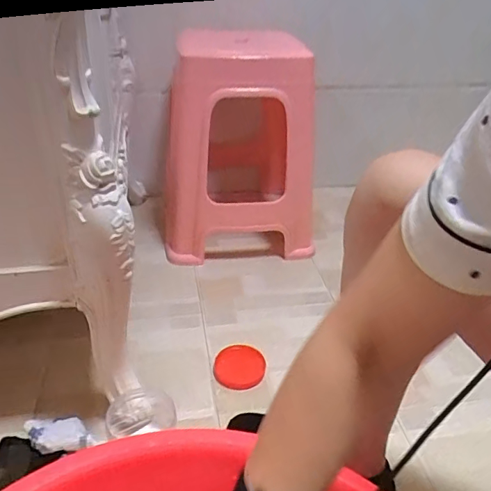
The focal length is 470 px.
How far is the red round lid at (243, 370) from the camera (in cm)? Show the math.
Endpoints: (212, 367), (266, 367)
Actual span ≈ 10.0 cm
Apparent span = 266 - 212 = 54 px
Depth = focal length × actual span / apparent span = 470 × 10.0 / 54 = 87.0 cm
